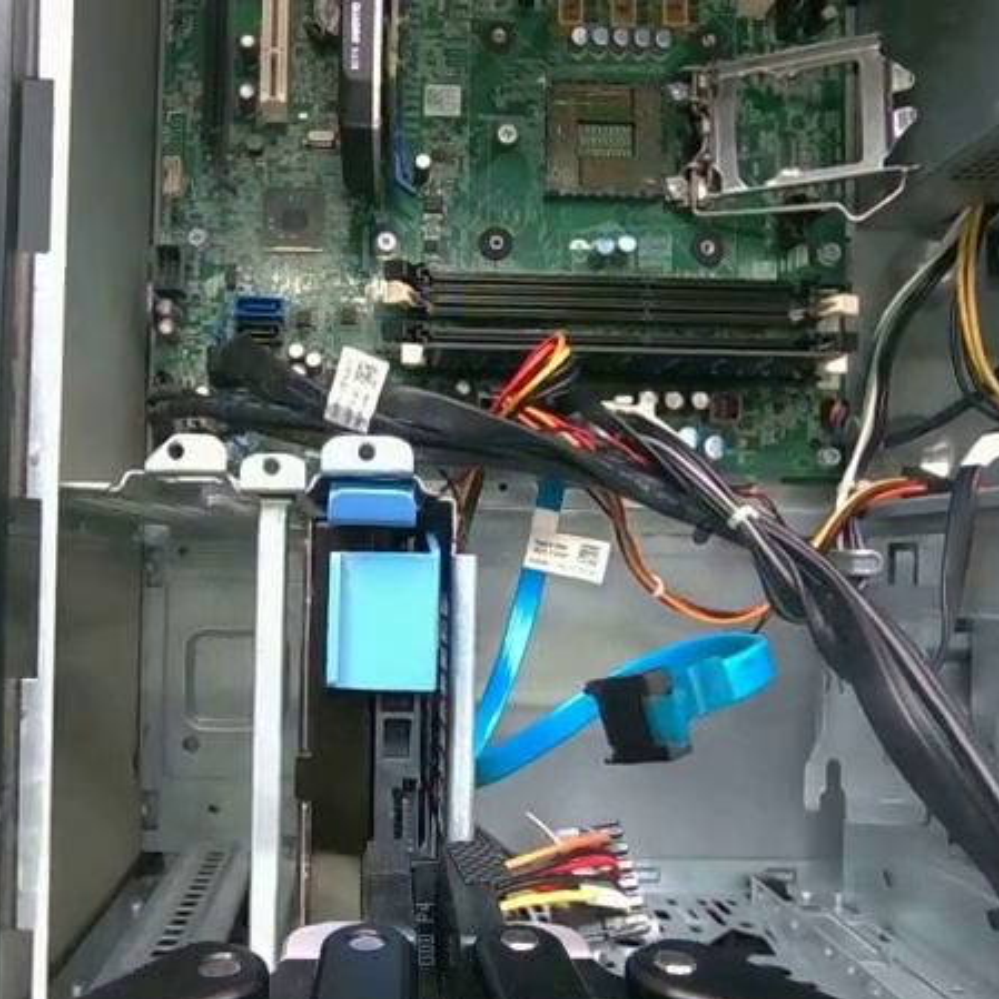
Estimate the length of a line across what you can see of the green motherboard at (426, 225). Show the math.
True size: about 24.4 cm
Opposite edges: (159, 215), (844, 241)
Size in pixels = sqrt((844 - 159)^2 + (241 - 215)^2) = 685 px
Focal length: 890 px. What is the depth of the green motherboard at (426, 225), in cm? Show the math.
Depth = focal length * true size / size in pixels = 890 * 24.4 / 685 = 31.7 cm
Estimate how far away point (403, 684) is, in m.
0.169
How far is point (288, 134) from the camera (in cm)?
31.3
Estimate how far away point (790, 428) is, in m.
0.312
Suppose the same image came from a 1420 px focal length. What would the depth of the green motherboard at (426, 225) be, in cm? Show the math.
Depth = focal length * true size / size in pixels = 1420 * 24.4 / 685 = 50.6 cm
